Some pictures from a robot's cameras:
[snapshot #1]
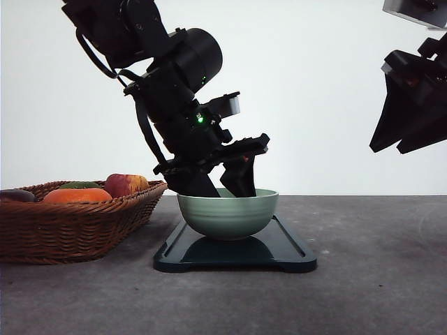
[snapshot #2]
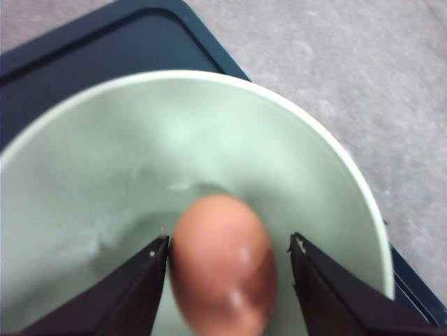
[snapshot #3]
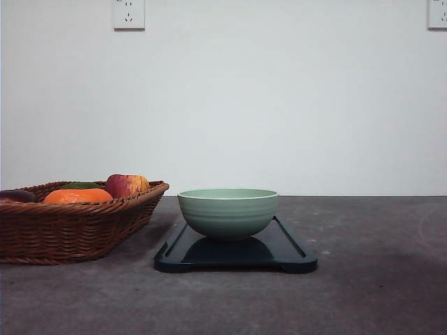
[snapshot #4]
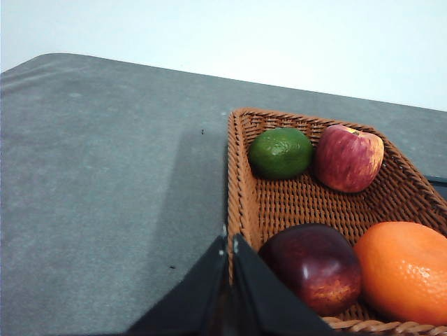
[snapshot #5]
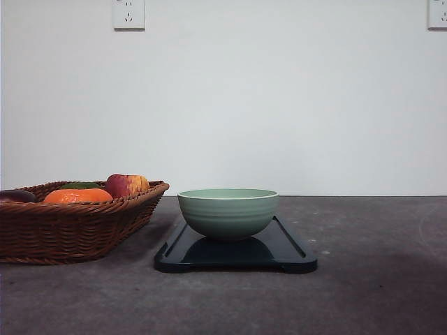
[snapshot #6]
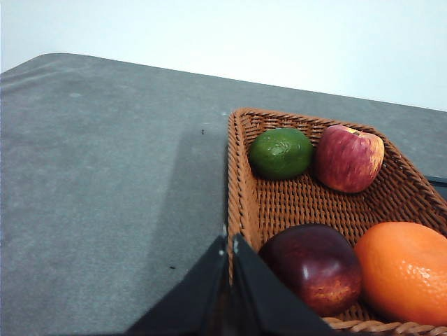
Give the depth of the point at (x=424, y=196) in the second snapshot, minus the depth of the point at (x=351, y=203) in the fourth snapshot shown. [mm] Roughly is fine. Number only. -162
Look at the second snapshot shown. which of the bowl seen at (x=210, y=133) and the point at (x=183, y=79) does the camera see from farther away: bowl seen at (x=210, y=133)
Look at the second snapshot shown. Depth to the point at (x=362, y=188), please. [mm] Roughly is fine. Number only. 114
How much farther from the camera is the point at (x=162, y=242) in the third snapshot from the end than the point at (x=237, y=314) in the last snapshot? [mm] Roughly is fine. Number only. 174
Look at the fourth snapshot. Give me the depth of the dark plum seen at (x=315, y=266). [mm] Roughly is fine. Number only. 192
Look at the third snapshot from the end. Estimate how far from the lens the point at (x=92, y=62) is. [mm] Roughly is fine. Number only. 671
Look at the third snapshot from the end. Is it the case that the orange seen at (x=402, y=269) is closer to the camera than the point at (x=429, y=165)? yes
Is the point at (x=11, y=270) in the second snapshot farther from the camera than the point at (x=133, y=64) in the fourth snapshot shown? no
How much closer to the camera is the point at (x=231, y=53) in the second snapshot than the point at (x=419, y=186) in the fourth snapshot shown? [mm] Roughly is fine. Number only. 114
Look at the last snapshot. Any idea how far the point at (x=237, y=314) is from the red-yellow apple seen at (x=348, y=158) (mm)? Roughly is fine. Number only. 263
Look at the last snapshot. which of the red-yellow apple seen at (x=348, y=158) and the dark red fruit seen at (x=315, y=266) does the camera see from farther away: red-yellow apple
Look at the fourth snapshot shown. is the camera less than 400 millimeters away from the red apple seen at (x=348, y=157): yes
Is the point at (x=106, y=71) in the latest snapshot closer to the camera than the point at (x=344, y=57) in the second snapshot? no
